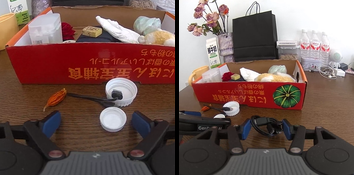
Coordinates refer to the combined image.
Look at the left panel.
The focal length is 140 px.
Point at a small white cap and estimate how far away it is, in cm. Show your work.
Position in the image: (112, 121)
Opposite edges: (99, 119), (126, 119)
Apparent size = 126 - 99 = 27 px
True size ≈ 3.0 cm
Distance from the camera = focal length × true size / apparent size = 140 × 3.0 / 27 = 15.6 cm
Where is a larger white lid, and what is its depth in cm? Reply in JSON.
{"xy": [128, 95], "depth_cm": 17.8}
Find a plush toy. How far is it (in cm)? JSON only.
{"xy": [165, 38], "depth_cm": 18.4}
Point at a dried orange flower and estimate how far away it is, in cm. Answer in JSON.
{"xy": [57, 99], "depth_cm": 17.2}
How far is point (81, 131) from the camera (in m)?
0.149
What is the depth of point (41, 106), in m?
0.174
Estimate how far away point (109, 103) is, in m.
0.175
